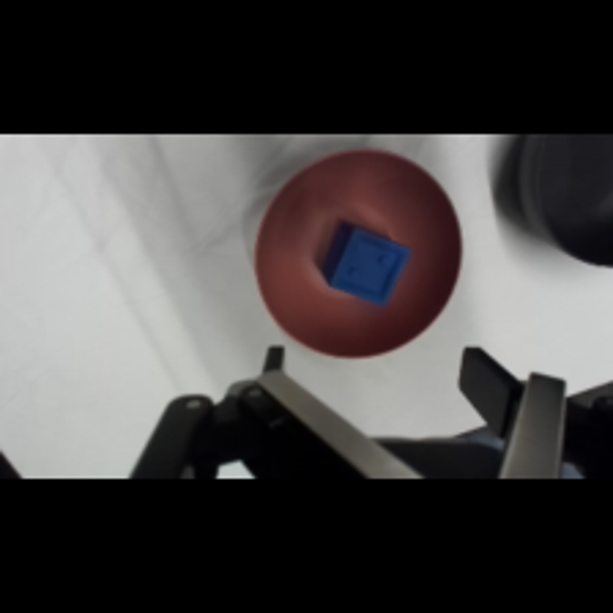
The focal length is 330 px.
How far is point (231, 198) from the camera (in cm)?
31.1
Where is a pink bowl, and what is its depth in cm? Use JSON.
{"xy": [294, 280], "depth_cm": 32.9}
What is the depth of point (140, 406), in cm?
36.8
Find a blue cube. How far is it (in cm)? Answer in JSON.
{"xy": [368, 264], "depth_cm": 29.2}
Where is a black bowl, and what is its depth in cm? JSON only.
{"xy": [565, 192], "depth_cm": 32.4}
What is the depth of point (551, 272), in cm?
35.1
